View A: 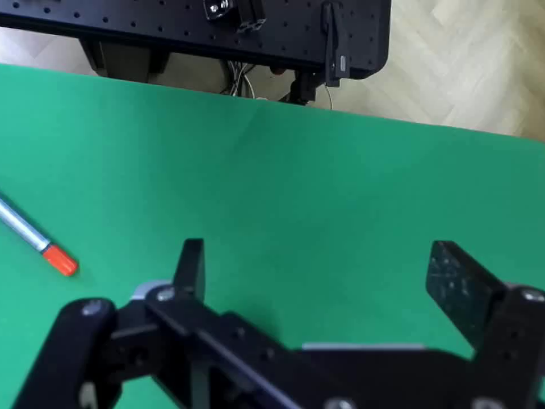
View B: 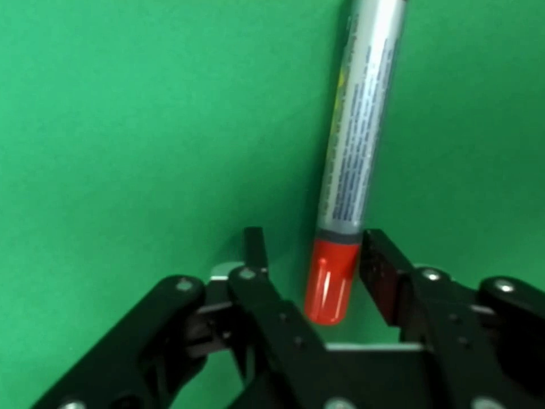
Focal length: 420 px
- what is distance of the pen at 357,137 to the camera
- 153 mm
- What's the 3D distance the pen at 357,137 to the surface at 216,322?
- 82 mm
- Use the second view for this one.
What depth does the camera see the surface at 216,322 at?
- 117 mm
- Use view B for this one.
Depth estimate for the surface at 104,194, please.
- 164 mm
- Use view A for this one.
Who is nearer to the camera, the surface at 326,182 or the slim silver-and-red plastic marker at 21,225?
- the slim silver-and-red plastic marker at 21,225
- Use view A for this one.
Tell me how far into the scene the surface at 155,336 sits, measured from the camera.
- 110 mm
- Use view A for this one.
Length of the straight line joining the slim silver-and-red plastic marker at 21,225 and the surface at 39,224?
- 21 mm
